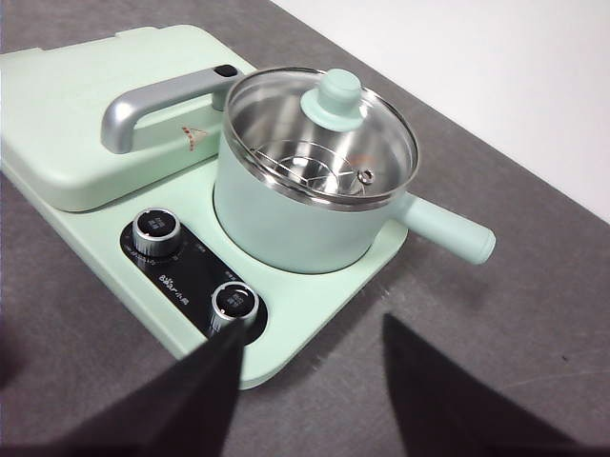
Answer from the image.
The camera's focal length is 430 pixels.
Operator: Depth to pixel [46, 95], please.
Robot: About 35.1 centimetres.
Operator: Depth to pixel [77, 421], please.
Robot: About 29.0 centimetres.
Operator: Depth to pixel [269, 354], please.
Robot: About 30.1 centimetres.
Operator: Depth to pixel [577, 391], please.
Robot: About 42.0 centimetres.
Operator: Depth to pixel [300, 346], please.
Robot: About 31.4 centimetres.
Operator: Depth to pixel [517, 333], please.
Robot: About 44.7 centimetres.
